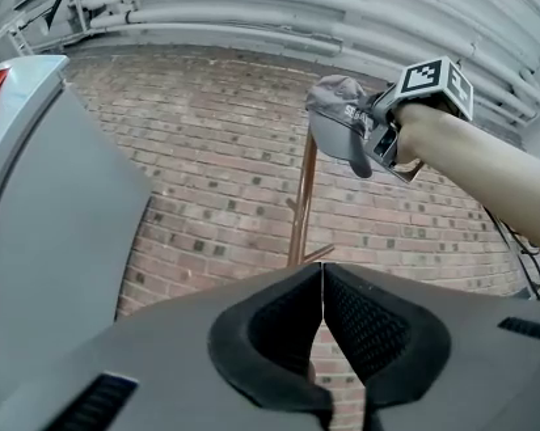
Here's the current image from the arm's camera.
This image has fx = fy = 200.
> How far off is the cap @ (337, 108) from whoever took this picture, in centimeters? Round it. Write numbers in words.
Thirty-one centimetres
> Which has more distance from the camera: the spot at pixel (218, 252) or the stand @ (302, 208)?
The spot at pixel (218, 252)
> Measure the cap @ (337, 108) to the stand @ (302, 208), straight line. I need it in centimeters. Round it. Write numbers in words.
Twenty-two centimetres
